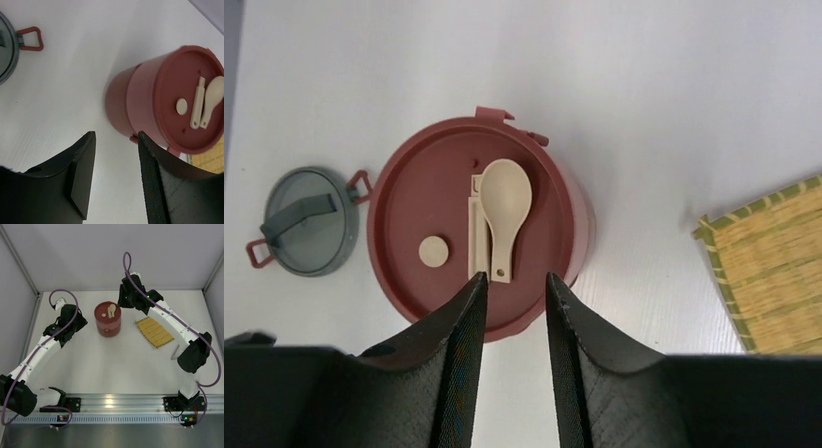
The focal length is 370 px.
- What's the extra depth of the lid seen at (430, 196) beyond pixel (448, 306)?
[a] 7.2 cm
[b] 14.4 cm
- [b]
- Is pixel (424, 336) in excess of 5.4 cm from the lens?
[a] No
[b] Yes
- [b]
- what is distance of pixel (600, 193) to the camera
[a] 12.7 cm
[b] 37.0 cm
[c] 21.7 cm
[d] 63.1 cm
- [b]
